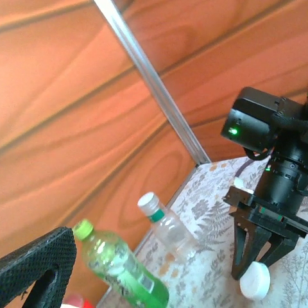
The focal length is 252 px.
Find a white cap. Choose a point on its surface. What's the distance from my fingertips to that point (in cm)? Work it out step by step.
Where the fingertips would meet: at (194, 239), depth: about 9.6 cm
White cap: at (255, 281), depth: about 27.3 cm
Forward = object depth - fingertip depth = 27.3 - 9.6 = 17.7 cm
Right of the fingertips: about 7.0 cm
Down from the fingertips: about 10.8 cm
Distance = sqrt(forward^2 + right^2 + down^2) = sqrt(17.7^2 + 7.0^2 + 10.8^2) = 21.9 cm
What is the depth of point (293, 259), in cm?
40.1
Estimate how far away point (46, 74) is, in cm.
59.5
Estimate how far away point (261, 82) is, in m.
0.654
